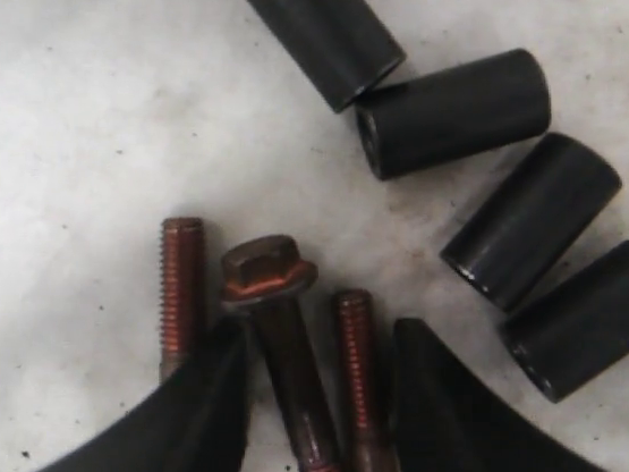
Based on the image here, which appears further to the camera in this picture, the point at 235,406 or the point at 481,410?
the point at 235,406

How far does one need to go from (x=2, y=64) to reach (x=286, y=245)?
6.8 centimetres

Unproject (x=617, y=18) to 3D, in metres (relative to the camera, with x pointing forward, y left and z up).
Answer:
(0.113, -0.061, 0.044)

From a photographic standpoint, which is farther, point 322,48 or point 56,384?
point 56,384

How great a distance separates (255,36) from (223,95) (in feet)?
0.044

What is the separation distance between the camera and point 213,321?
11.3 cm

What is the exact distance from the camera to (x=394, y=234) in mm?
117

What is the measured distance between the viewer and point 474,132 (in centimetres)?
9.8

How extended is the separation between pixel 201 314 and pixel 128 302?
0.020m

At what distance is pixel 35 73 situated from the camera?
4.37 inches

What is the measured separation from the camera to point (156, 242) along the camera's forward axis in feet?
0.383

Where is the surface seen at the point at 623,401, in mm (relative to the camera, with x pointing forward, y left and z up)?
(123, -65, -35)

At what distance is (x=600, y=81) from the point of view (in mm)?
114

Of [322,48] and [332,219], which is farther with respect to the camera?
[332,219]

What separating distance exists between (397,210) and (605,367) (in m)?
0.048

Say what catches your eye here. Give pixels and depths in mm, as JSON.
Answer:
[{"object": "hex-head bolt", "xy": [270, 279], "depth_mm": 104}]

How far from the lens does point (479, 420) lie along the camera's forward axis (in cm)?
8.0

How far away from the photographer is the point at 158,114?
4.44 inches
